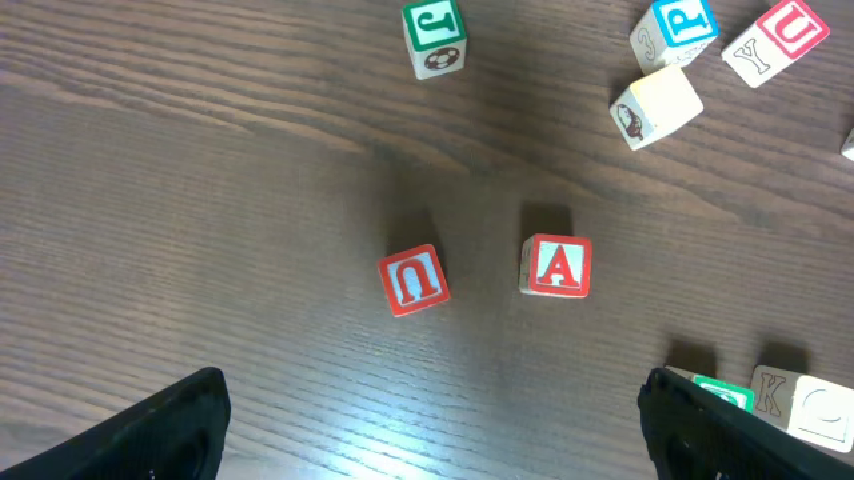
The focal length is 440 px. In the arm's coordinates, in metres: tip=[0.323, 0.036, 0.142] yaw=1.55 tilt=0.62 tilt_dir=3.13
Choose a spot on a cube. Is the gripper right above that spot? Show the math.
Cube: at (557, 267)
Spot straight below the gripper: (429, 345)
Gap right in the picture ≈ 0.063 m
Gap up in the picture ≈ 0.041 m
Picture right, in the arm's axes = (cos(yaw), sin(yaw)) = (cos(1.55), sin(1.55)) = (0.021, 1.000)
Picture up, in the arm's axes = (-sin(yaw), cos(yaw)) = (-1.000, 0.021)
Move = gap right × picture right + gap up × picture up = 0.063 × (0.021, 1.000) + 0.041 × (-1.000, 0.021) = (-0.040, 0.064) m
Goal = tip + move = (0.323, 0.036) + (-0.040, 0.064) = (0.283, 0.100) m
Length of the move = √((-0.040)² + 0.064²) = 0.075 m
Lined up (within 0.02 m)? 0.075 ≥ 0.02, so no
